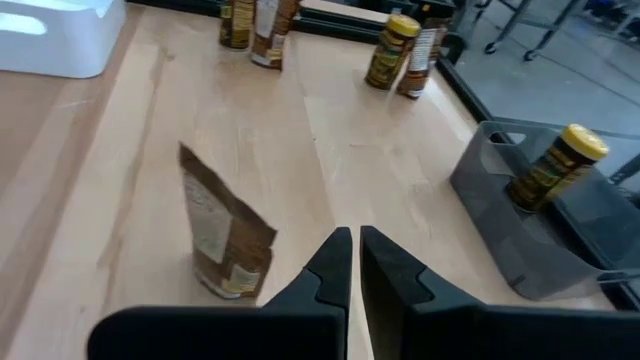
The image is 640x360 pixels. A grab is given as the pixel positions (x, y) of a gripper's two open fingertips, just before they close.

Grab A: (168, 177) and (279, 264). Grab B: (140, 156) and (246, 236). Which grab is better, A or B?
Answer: A

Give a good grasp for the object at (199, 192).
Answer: [[167, 232], [265, 204]]

